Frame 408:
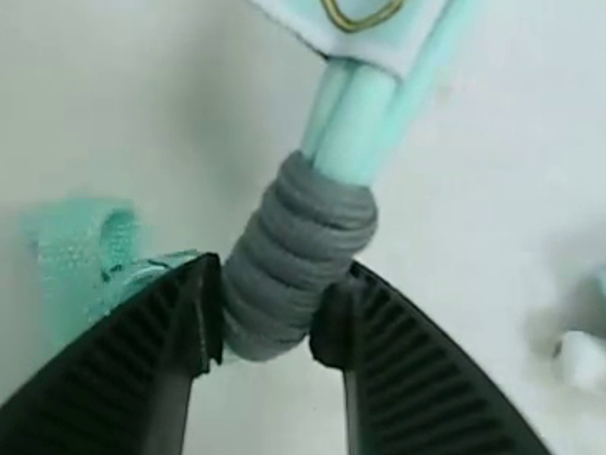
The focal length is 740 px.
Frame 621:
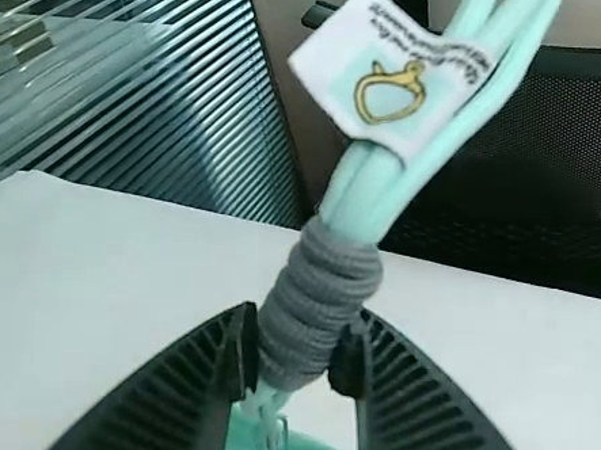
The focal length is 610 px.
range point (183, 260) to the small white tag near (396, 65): 530 millimetres
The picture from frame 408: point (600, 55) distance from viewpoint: 147 millimetres
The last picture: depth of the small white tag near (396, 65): 119 millimetres
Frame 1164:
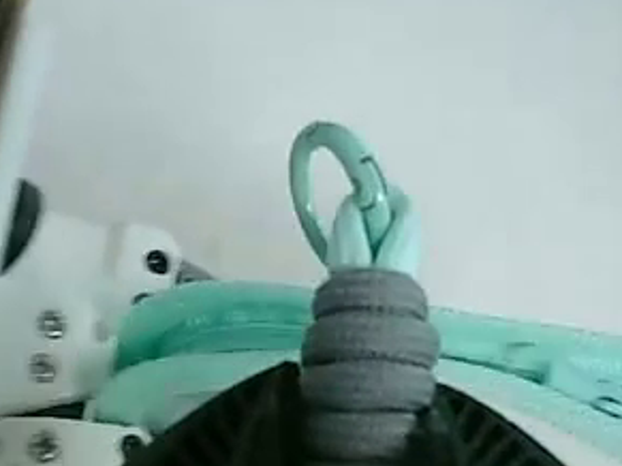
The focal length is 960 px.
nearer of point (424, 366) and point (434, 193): Point (424, 366)
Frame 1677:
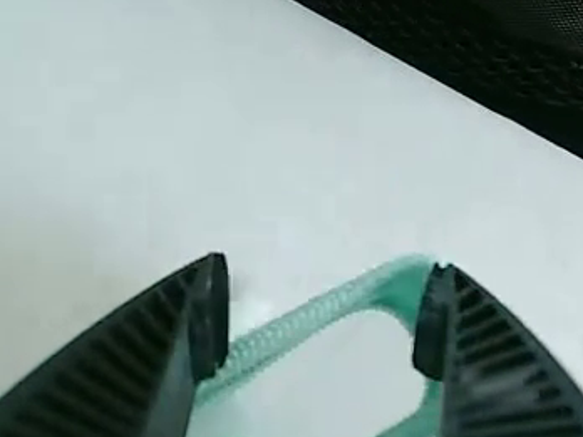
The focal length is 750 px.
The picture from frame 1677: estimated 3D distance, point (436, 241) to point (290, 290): 79 millimetres
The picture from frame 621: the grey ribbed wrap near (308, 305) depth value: 123 millimetres
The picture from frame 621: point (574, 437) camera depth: 464 millimetres
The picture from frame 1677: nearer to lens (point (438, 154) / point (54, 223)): Point (54, 223)
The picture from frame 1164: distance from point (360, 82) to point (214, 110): 81 millimetres
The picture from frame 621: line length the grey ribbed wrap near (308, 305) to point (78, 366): 465 millimetres
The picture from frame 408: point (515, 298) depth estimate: 160 millimetres
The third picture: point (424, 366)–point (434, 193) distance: 341 millimetres
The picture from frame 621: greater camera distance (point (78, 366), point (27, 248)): Point (27, 248)
